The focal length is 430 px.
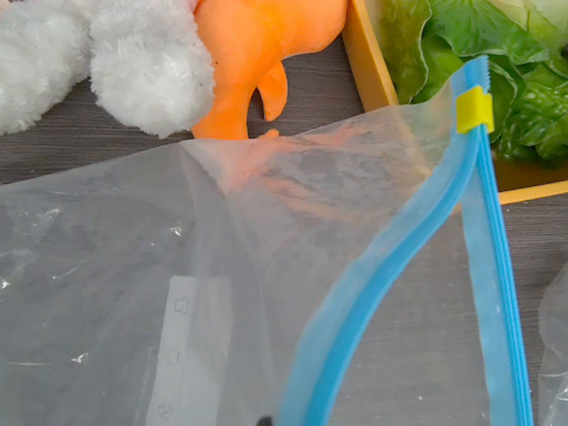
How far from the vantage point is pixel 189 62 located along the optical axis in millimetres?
229

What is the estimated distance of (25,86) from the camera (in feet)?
0.823

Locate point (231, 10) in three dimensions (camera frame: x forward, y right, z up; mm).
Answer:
(300, -37, 135)

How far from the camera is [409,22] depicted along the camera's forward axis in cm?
29.7

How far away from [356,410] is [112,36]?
276mm

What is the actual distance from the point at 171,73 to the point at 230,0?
0.347 ft

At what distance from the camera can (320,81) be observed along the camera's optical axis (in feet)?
1.274

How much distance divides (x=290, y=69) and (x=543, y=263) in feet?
0.887

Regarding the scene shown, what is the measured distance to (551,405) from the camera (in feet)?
1.088

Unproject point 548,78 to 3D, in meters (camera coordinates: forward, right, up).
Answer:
(0.315, 0.193, 0.093)

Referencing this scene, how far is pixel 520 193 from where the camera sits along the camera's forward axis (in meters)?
0.312

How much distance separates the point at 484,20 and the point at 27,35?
0.960 ft

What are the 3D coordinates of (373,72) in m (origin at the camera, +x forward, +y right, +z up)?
(0.328, 0.069, 0.102)

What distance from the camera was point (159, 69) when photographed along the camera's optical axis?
225mm

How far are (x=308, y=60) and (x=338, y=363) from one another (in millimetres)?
349

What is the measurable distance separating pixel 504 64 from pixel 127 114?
0.246 metres

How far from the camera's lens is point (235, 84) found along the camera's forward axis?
11.96 inches

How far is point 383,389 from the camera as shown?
12.42 inches
